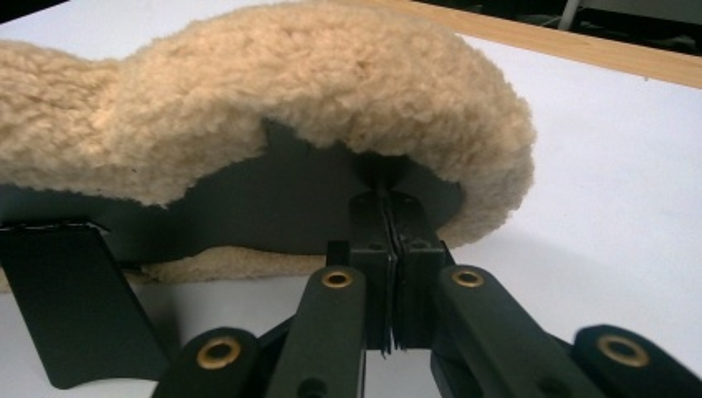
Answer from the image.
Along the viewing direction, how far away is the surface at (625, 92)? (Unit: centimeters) 26.3 centimeters
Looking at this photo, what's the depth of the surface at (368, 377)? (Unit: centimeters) 14.1 centimeters
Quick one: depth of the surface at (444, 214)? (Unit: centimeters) 12.2 centimeters
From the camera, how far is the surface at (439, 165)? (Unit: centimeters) 8.6 centimeters
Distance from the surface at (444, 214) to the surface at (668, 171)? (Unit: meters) 0.177 meters
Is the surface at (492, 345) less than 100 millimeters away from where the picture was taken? yes
